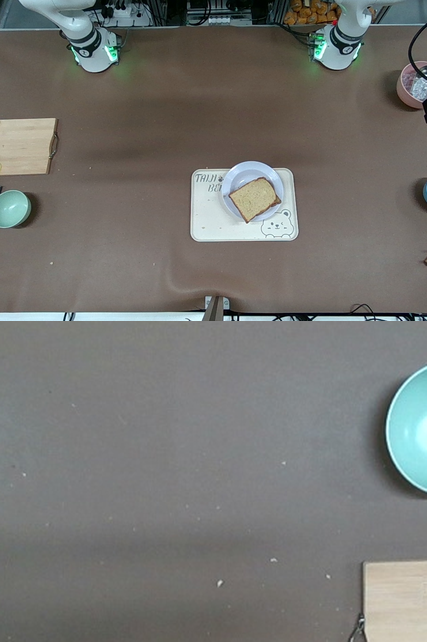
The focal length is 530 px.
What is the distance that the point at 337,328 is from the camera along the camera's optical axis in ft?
1.854

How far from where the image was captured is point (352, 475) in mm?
566

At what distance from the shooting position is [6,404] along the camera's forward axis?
0.619 metres

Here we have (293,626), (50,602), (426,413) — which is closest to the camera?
(426,413)

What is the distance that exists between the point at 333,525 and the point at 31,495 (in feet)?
1.102

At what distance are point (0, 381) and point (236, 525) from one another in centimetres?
29.6

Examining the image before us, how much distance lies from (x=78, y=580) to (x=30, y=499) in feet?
0.337

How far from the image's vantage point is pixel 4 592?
0.625 m

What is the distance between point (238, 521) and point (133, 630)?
17.4 centimetres

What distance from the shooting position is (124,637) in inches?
23.87

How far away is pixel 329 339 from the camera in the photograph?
56.7 cm

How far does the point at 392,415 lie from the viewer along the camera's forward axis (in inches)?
20.70

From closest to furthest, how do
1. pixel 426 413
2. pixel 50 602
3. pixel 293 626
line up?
pixel 426 413, pixel 293 626, pixel 50 602

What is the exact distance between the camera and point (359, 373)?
1.846ft

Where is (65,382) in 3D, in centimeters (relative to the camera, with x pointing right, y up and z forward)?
(-15.5, 10.3, 60.9)

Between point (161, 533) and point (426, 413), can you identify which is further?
point (161, 533)

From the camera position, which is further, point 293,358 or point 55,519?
point 55,519

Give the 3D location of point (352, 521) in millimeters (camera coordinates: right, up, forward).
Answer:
(154, -44, 567)

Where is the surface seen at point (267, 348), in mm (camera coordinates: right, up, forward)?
(58, 139, 576)

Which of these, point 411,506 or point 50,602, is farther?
point 50,602

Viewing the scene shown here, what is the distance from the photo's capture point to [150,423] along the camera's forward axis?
59.7cm

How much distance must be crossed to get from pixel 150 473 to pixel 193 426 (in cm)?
7.1

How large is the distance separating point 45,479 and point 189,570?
0.613 feet
